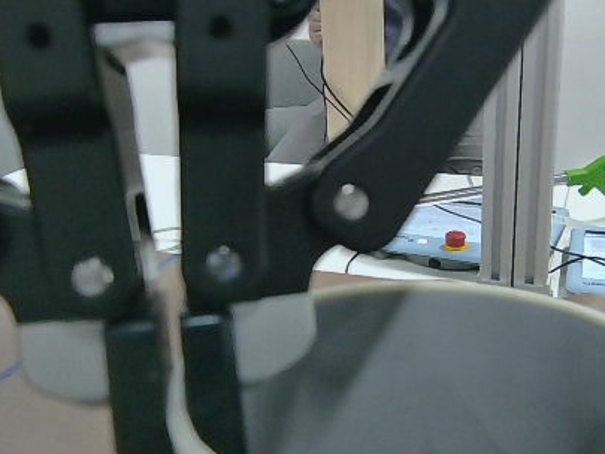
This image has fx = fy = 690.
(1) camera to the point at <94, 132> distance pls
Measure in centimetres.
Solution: About 10.0 centimetres
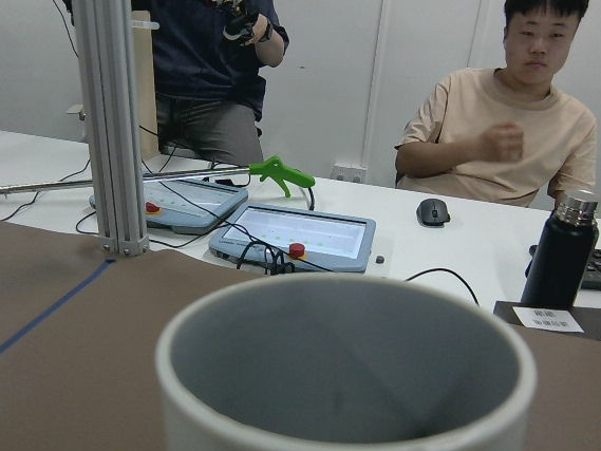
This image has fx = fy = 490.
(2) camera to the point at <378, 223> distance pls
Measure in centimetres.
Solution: About 109.8 centimetres
